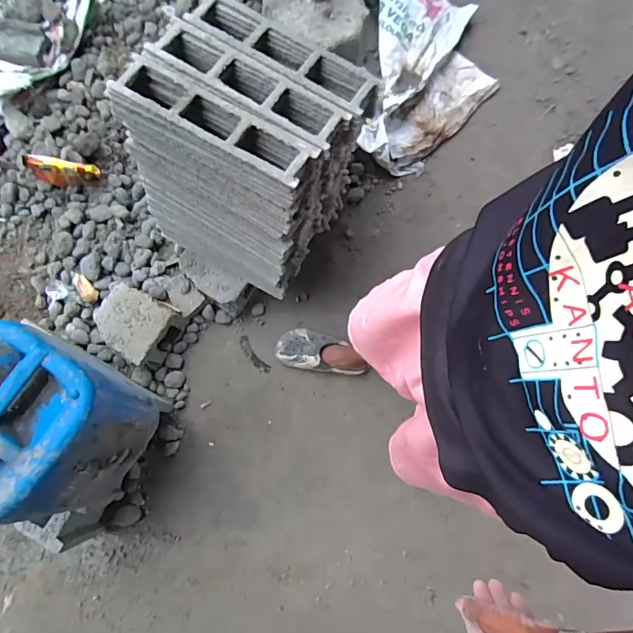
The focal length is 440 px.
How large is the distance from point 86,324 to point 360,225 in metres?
0.900

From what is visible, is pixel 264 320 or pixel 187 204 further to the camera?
pixel 264 320

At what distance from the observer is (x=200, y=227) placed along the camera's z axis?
3.421 feet

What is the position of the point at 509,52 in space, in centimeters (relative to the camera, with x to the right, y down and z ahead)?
(69.2, -94.9, 157.2)

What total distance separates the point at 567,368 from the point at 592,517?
9.6cm

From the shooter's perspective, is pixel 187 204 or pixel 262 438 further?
pixel 262 438

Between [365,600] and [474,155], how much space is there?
4.667 feet

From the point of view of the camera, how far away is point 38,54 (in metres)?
1.501

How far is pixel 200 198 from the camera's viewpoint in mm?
932

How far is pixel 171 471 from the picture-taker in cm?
122.9

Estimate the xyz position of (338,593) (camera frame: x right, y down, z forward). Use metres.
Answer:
(0.060, 0.757, 1.195)

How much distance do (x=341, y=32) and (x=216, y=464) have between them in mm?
1095

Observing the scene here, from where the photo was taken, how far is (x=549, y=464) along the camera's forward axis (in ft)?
0.959

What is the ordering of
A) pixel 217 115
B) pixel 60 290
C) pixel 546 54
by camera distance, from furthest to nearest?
pixel 546 54
pixel 60 290
pixel 217 115

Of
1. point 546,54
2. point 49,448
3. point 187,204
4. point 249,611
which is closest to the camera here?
point 49,448

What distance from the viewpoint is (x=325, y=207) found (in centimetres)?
109.4

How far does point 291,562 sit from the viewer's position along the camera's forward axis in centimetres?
119.8

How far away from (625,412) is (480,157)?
1.474m

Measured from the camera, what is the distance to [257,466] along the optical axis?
1.251m

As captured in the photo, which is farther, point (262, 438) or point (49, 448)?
point (262, 438)

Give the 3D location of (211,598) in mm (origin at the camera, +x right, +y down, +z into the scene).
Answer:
(-283, 757, 1175)

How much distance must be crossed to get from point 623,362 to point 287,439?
1.135 meters

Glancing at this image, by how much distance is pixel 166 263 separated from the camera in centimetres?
135.8
